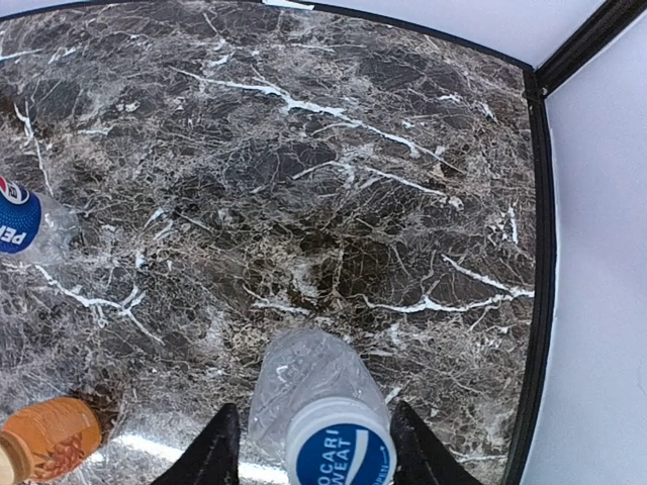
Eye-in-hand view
Query: Which has the larger distance to the camera, the point at (507, 408) or the point at (557, 117)? Return JSON.
Result: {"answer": "point at (557, 117)"}
Query: Tell me which of the point at (295, 296) and the point at (567, 259) sits nearer to the lens. Return JSON.
Result: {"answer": "point at (295, 296)"}
Query: Tell me if the point at (224, 127) is beyond 0.5 m from the camera. Return JSON.
Result: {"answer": false}
